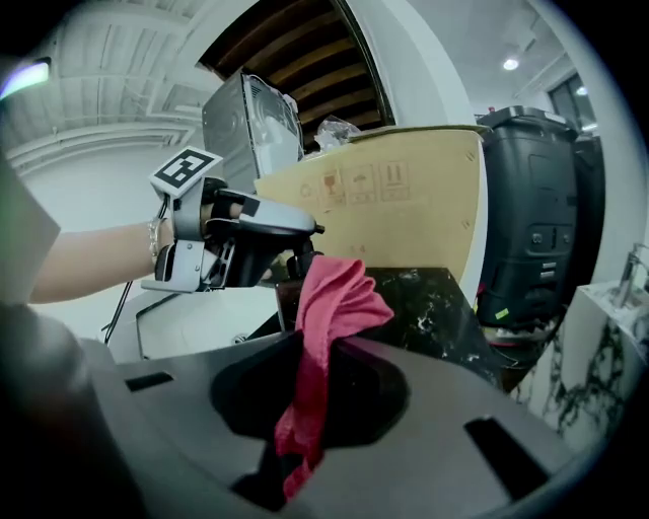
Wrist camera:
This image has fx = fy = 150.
<question>What is the distance between the camera and the point at <405, 242>? Give it in millimetres. Tell me briefly.</question>
<answer>Looks like 282 millimeters.</answer>
<question>Tell me how far into the scene the red cloth at <332, 301> sits, measured from the camera. Give it in millimetres. Tell me briefly.</question>
<answer>103 millimeters, roughly.</answer>
<question>Depth to the point at <273, 144>, please. Give it in millimetres. Tell me briefly.</question>
<answer>I'd estimate 727 millimeters.</answer>
<question>How far does the point at <177, 218> lie from the point of view of this shot? Give it in millimetres. Tell me briefly.</question>
<answer>The depth is 102 millimeters.</answer>
